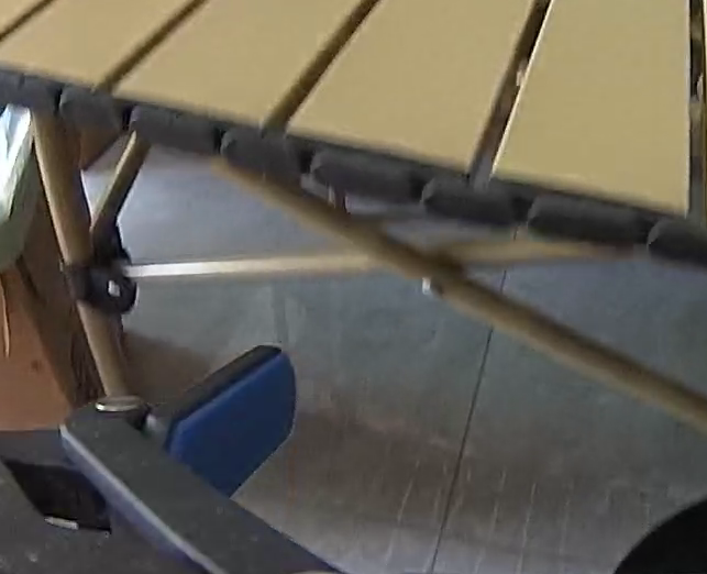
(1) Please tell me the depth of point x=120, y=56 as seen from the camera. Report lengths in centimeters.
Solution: Around 25.8 centimeters.
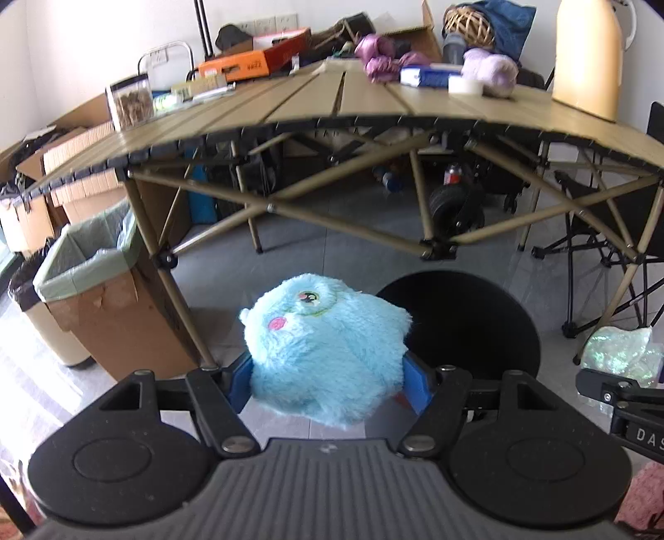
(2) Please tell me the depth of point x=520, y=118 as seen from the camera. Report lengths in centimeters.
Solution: Around 21.5 centimeters.
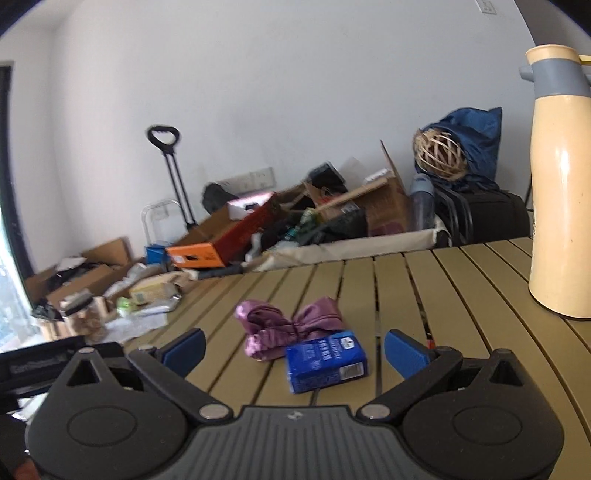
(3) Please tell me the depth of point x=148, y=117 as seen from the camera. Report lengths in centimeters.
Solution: Around 109.1 centimeters.
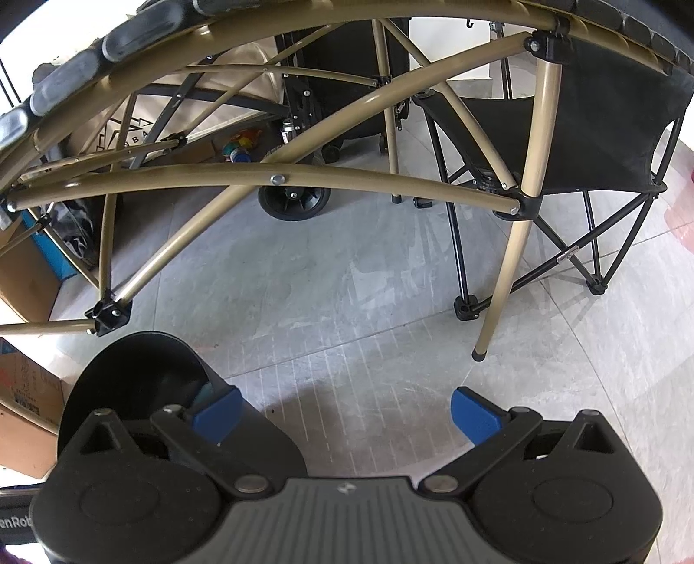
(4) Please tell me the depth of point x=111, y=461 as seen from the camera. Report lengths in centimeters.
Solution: Around 5.2 centimeters.
